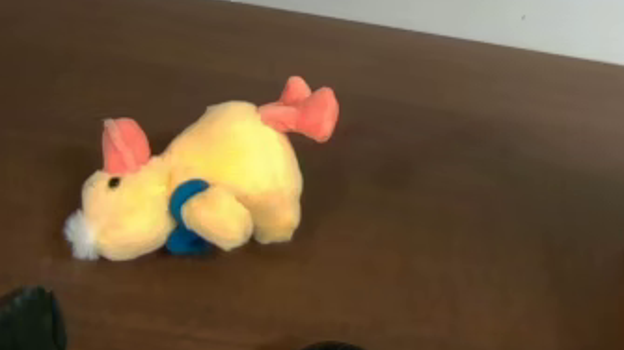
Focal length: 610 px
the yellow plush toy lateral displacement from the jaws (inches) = 3.2 left
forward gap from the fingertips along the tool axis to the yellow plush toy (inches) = 7.0
